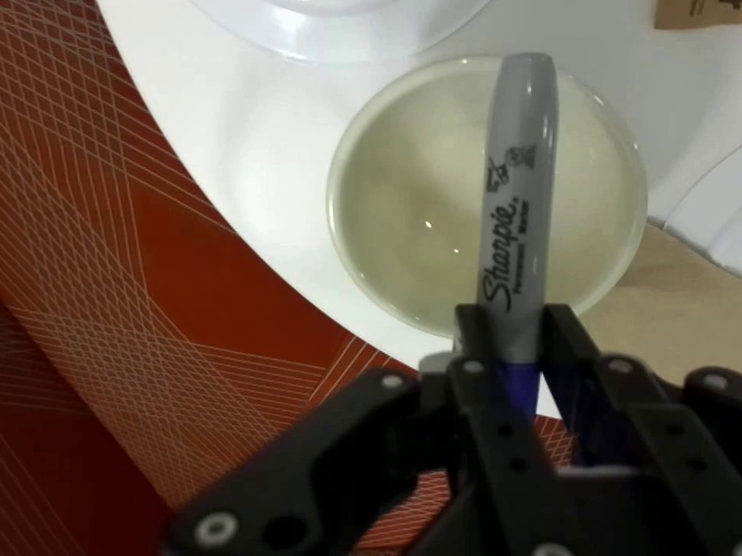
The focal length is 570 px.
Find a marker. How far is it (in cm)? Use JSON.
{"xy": [522, 137], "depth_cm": 15.3}
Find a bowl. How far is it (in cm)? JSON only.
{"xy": [406, 174], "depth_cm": 26.8}
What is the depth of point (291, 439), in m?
0.102
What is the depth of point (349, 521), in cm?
10.5
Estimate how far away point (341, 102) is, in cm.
27.6
